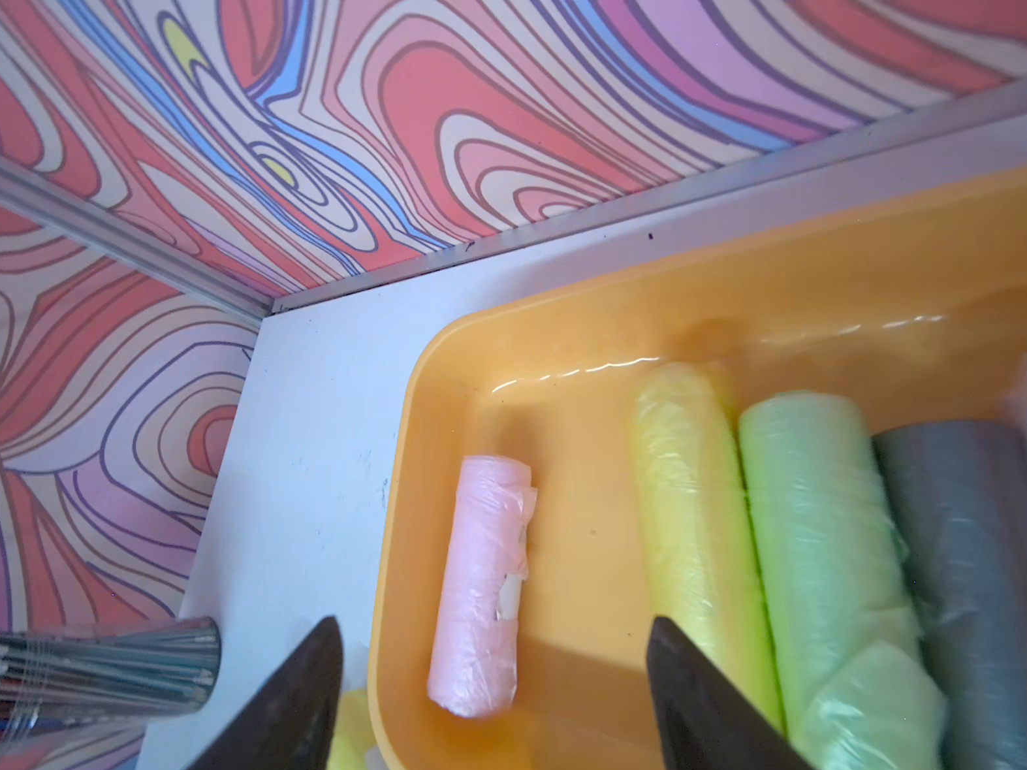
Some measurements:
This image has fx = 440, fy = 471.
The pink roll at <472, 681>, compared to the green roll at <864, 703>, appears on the left side in the image.
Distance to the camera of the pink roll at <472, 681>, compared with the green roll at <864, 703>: farther.
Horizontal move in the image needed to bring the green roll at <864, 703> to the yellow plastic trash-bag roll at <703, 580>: left.
